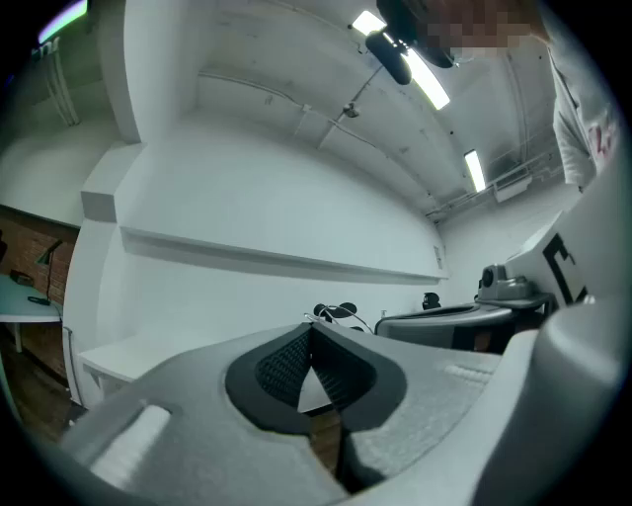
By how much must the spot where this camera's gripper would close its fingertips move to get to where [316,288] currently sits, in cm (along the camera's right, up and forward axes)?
(0.0, -28.7, 125.4)

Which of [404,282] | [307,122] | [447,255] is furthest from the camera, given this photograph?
[447,255]

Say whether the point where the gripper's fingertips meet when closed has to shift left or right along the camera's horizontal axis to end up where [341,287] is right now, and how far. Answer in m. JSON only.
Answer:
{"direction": "right", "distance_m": 0.257}

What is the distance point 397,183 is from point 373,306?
2.352m

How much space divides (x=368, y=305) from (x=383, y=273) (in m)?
0.552

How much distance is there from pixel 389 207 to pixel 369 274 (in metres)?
1.333

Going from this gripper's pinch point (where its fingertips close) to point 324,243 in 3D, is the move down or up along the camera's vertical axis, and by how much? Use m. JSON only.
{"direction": "up", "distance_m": 0.128}

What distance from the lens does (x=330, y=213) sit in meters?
1.541

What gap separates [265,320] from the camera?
105.7 cm

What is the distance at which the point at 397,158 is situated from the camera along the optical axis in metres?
2.197

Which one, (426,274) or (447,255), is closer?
(426,274)

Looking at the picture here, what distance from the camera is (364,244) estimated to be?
1672mm

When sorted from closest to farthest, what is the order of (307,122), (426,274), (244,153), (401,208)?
(244,153) < (307,122) < (426,274) < (401,208)

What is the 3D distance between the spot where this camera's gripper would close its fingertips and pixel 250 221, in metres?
1.131

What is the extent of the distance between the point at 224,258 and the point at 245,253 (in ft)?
0.547

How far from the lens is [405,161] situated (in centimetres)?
223.9

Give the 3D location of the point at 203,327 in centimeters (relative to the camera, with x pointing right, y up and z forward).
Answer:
(-77.7, -53.0, 82.8)

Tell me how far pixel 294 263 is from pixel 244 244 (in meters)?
0.483

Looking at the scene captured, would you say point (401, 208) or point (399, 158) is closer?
point (399, 158)

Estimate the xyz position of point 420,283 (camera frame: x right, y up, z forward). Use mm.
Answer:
(1957, -592, 2427)

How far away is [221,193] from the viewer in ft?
3.360

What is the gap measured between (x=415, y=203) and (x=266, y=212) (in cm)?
343.7

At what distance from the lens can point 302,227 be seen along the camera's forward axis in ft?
4.296

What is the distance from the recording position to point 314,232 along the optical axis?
1358 mm

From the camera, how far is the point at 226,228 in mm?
972

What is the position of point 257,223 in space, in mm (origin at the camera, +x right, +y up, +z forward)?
(-454, 217, 1106)

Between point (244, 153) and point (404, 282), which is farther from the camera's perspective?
point (404, 282)
